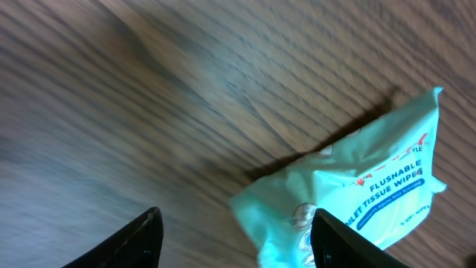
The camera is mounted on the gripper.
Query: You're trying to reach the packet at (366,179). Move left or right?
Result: right
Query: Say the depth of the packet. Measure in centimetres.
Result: 12.3
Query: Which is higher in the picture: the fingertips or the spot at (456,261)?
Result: the fingertips
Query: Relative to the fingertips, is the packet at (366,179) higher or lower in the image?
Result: higher
